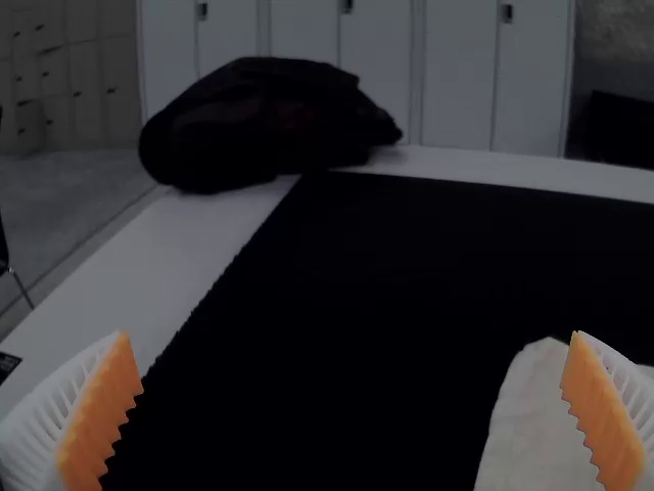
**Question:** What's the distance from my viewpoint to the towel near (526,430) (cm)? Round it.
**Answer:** about 37cm

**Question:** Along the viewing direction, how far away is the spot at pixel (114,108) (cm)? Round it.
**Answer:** about 384cm

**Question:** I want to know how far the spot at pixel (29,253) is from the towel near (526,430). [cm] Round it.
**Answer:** about 260cm

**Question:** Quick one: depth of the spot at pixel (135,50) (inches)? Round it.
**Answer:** about 142in

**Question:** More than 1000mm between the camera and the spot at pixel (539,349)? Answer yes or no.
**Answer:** no

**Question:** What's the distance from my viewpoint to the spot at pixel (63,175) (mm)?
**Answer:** about 3451mm

